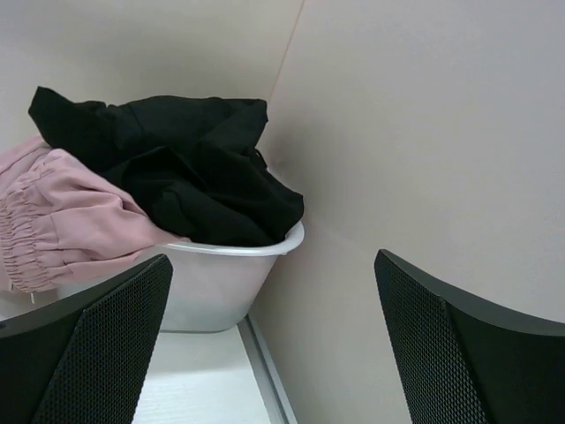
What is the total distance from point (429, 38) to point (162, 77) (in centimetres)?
40.3

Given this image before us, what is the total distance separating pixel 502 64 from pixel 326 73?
25.5cm

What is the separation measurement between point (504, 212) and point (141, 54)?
525mm

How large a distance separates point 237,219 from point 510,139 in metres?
0.242

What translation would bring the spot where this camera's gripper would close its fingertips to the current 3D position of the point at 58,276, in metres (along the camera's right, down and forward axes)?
(-0.164, 0.026, 0.108)

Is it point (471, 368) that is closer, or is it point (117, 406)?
point (471, 368)

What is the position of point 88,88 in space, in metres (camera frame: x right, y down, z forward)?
(-0.296, -0.192, 0.522)

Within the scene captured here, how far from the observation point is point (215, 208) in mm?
333

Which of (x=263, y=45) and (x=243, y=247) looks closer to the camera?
(x=243, y=247)

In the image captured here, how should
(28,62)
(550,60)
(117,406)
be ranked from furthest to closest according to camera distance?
(28,62), (550,60), (117,406)

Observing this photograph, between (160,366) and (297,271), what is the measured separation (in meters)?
0.201

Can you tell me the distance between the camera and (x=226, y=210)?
1.128 ft

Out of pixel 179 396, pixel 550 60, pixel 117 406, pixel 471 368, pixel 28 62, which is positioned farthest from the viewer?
pixel 28 62

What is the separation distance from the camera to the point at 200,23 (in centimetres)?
53.0

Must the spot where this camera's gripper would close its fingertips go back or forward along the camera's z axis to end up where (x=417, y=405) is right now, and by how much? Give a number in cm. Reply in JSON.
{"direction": "back", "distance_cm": 4.7}

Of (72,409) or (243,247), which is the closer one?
(72,409)

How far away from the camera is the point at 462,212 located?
276 millimetres

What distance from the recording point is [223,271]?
0.360m

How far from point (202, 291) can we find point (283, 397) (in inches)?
6.12

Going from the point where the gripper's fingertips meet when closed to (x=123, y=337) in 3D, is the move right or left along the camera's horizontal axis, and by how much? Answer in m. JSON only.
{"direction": "left", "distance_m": 0.044}

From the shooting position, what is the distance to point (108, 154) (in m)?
0.350

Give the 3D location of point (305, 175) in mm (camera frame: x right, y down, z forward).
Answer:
(31, -56, 490)

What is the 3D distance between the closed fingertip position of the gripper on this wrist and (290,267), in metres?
0.344

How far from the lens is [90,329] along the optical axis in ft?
0.287

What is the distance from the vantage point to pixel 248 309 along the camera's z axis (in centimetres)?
44.6

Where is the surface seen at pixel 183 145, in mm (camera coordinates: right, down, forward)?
(-110, -76, 377)

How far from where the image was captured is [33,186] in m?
0.264
